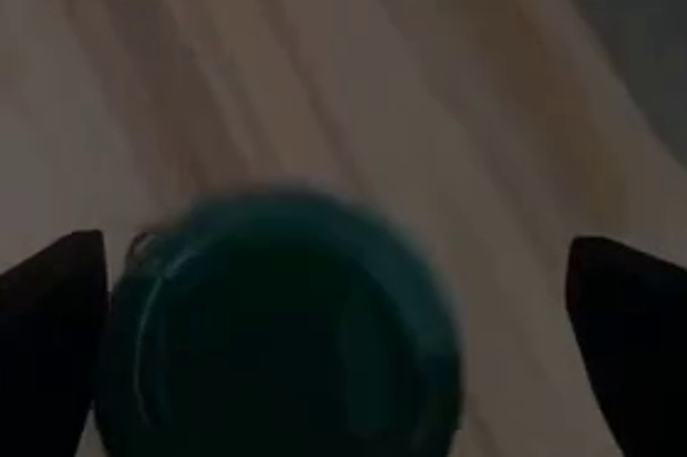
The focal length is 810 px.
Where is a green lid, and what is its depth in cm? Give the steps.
Location: (278, 408)
Edges: (102, 377), (458, 377)
Span in pixels = 458 - 102 = 356 px
Physical span ~ 4.3 cm
Distance from the camera = focal length * physical span / span in pixels = 810 * 4.3 / 356 = 9.8 cm
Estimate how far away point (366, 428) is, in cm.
9.5
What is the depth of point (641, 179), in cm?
22.2
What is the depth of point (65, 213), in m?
0.202
